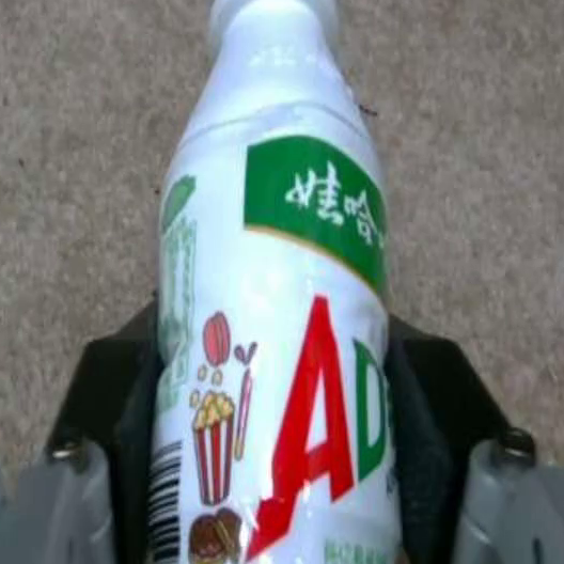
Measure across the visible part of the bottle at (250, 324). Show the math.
Physical span: about 4.6 cm
Edge pixels: (158, 324), (386, 324)
Span in the image = 386 - 158 = 228 px
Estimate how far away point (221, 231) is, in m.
0.101
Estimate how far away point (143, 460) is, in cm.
9.8
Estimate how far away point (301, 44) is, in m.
0.119
